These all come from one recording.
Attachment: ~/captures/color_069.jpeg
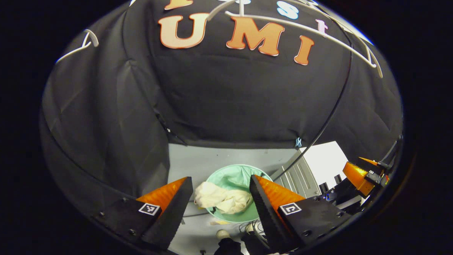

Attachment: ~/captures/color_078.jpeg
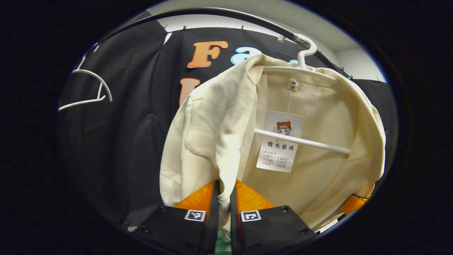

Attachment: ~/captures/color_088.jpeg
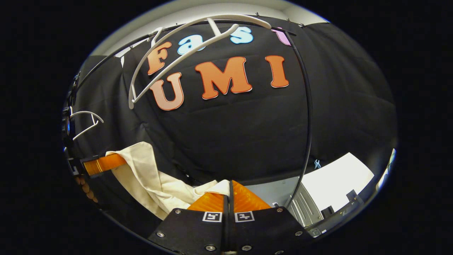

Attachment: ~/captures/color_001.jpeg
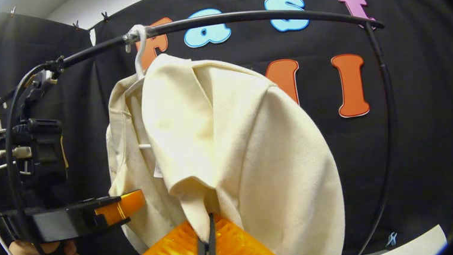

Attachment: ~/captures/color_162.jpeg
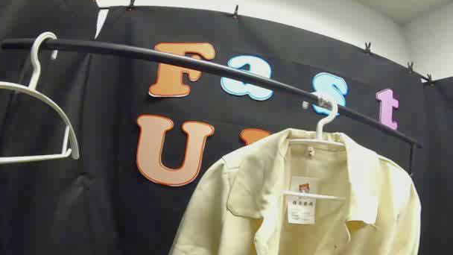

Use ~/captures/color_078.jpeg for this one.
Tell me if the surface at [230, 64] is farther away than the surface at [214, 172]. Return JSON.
{"value": true}
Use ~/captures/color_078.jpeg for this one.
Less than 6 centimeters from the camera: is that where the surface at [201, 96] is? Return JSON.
{"value": false}
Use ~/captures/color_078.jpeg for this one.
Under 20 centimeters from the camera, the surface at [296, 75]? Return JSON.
{"value": true}
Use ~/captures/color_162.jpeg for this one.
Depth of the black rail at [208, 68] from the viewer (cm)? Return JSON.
{"value_cm": 33.2}
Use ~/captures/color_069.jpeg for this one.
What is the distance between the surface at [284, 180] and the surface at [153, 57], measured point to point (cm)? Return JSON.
{"value_cm": 132.0}
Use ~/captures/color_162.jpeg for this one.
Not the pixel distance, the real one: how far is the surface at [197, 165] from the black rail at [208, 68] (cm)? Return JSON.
{"value_cm": 65.7}
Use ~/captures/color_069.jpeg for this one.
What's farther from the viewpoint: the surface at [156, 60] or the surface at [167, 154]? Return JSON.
{"value": "surface at [167, 154]"}
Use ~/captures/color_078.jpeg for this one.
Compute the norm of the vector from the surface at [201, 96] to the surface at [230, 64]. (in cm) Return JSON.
{"value_cm": 64.7}
